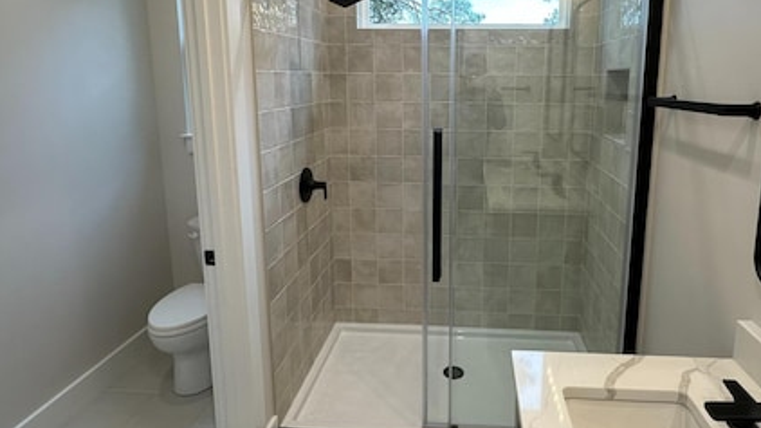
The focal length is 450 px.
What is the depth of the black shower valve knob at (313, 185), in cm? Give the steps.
Edges: (306, 167), (306, 204)
Physical size ~ 19.3 cm
Size in pixels = 204 - 167 = 37 px
Distance = focal length * physical size / size in pixels = 450 * 19.3 / 37 = 234.7 cm
